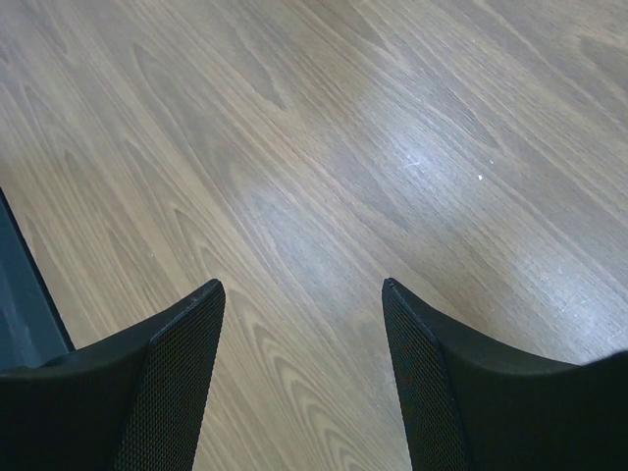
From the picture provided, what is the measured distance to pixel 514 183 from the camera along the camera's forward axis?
0.228m

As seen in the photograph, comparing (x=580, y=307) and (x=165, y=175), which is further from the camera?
(x=165, y=175)

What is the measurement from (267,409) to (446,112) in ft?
0.803

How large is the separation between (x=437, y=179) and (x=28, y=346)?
44.9cm

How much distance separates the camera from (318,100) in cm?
28.6

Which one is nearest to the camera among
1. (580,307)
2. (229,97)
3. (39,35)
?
(580,307)

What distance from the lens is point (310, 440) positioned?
0.889 feet

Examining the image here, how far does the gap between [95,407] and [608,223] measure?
0.246 metres

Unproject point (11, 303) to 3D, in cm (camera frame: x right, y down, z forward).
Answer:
(-34.5, 7.5, 43.0)

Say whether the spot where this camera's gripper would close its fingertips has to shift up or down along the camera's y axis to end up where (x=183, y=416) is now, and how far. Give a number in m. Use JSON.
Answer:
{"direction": "down", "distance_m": 0.030}

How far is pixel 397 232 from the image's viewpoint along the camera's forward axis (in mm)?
255

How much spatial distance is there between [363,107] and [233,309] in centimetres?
18.2

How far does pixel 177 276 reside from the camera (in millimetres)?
332

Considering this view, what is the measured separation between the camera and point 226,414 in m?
0.302

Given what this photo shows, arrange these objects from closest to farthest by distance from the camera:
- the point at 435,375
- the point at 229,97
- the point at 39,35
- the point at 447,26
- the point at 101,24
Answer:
the point at 435,375 → the point at 447,26 → the point at 229,97 → the point at 101,24 → the point at 39,35

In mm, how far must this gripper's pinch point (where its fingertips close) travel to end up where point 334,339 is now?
131

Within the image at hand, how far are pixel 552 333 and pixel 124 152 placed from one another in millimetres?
380

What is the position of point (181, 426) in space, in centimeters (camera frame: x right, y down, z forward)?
(-3.7, 5.1, 10.3)

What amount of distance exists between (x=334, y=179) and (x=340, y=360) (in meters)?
0.127

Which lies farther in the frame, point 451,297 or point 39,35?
point 39,35

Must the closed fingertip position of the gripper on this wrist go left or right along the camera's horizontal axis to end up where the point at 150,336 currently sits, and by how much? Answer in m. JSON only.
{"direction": "left", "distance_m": 0.034}

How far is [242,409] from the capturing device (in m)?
0.296

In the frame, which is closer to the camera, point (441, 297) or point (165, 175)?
point (441, 297)

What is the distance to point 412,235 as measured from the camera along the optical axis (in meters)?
0.251

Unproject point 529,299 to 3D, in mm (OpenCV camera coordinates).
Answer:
(123, 36, 221)

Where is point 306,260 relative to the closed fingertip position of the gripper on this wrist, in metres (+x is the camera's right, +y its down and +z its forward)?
(-0.001, -0.003, 0.132)

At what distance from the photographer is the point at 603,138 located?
0.211 m
